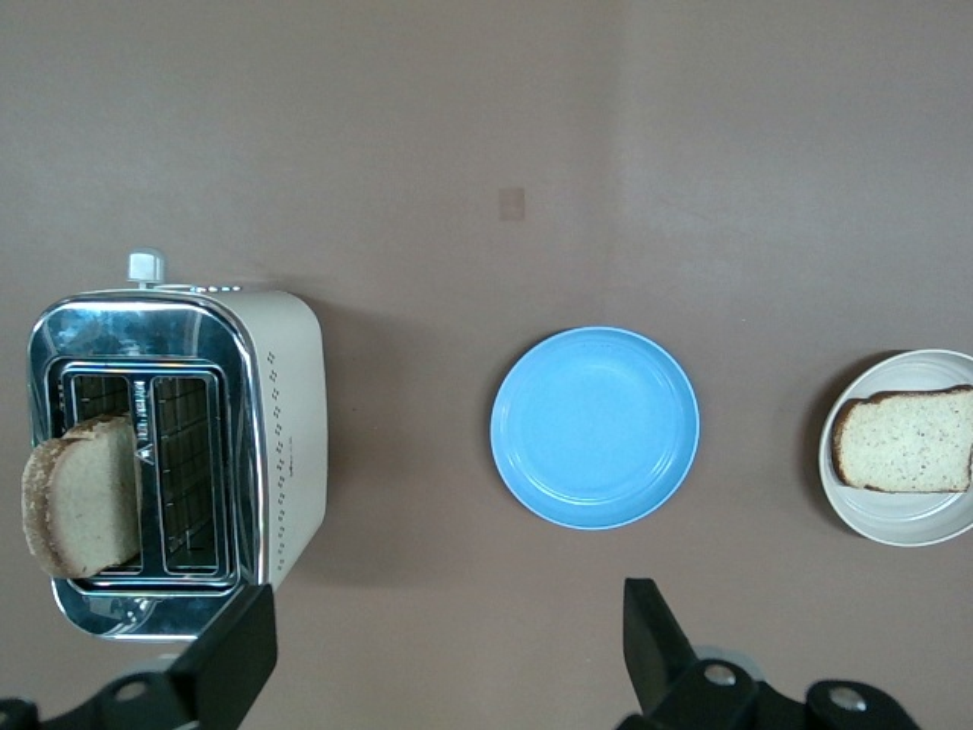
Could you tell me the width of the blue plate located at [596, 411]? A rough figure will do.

20 cm.

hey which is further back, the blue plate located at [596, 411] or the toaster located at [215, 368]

The blue plate.

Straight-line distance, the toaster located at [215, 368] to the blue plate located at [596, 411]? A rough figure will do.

34 cm.

